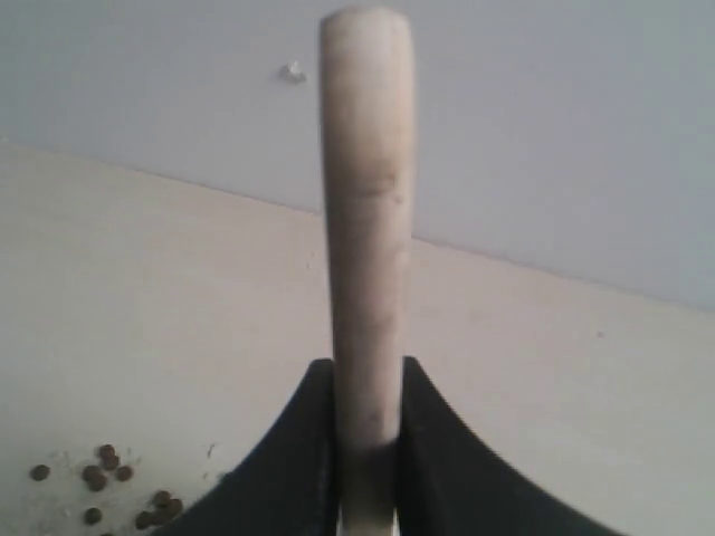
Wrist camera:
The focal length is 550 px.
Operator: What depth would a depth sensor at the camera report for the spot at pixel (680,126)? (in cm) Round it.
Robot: 37
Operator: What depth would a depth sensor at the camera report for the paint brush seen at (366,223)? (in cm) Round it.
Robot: 7
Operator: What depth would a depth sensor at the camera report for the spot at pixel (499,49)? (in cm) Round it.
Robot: 39
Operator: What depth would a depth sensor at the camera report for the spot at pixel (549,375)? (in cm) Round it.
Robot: 37
